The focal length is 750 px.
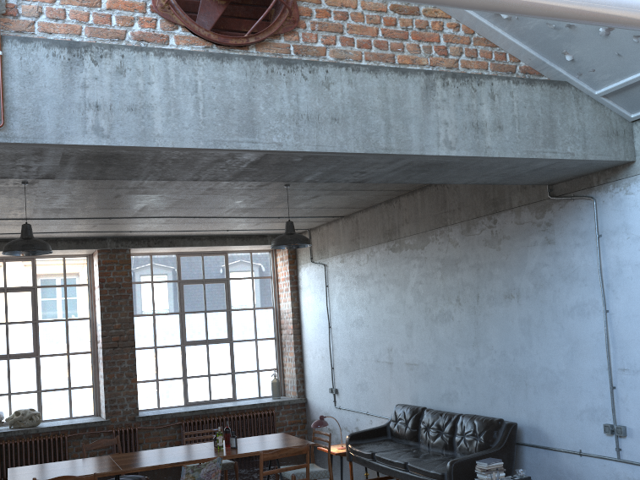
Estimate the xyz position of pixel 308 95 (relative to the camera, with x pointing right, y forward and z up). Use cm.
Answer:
(-8, 539, 102)

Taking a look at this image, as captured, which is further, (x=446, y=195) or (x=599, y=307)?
(x=446, y=195)

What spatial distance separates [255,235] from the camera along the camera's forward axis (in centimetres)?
1382

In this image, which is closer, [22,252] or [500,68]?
[500,68]

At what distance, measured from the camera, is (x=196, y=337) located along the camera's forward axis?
14036 millimetres

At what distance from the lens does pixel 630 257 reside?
21.6ft

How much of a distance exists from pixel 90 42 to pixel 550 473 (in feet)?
19.6

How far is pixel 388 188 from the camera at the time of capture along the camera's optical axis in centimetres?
986

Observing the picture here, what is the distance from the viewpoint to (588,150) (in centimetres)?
633

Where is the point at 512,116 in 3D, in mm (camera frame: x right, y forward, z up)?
(1553, 6070, 996)

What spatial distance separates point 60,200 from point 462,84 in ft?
17.7

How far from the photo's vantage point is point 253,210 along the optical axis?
428 inches

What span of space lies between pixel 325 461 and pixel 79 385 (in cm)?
461

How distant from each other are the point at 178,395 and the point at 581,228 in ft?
29.1

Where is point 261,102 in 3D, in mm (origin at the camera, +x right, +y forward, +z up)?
(-404, 5243, 950)

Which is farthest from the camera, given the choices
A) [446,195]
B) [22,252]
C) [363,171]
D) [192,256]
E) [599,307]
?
[192,256]

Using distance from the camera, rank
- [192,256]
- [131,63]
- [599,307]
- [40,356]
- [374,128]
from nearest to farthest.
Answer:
[131,63] < [374,128] < [599,307] < [40,356] < [192,256]

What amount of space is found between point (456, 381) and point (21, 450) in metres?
7.23

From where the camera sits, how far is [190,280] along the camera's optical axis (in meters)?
14.1

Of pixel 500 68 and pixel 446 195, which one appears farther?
pixel 446 195

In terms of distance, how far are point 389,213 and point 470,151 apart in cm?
486

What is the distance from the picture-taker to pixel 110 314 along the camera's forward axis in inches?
502

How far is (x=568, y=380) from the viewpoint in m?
7.33
